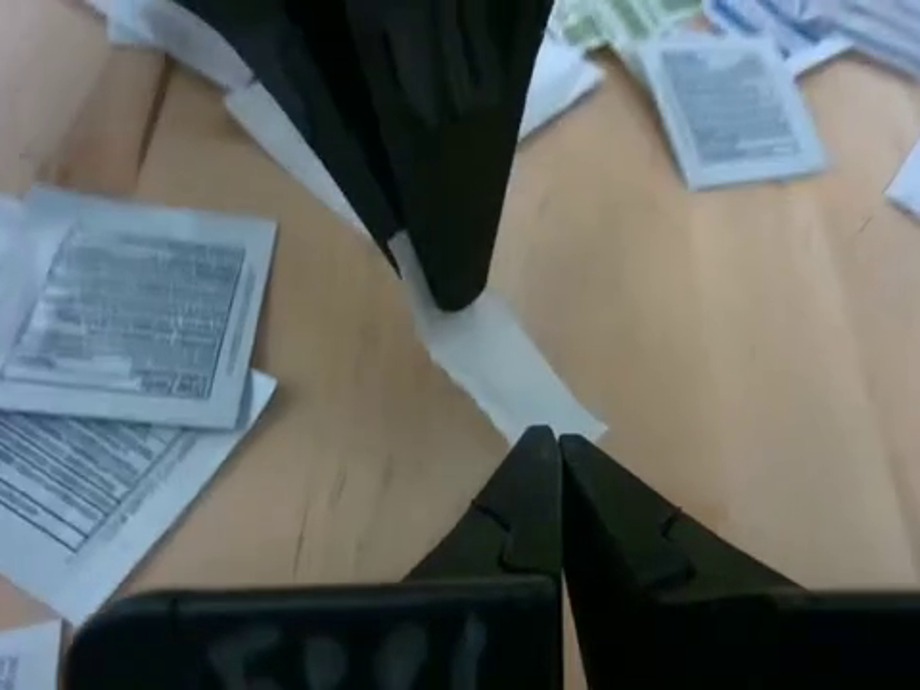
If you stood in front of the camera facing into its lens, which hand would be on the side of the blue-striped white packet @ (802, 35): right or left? left
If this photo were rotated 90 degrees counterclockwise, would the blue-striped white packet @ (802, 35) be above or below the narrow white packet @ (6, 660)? above
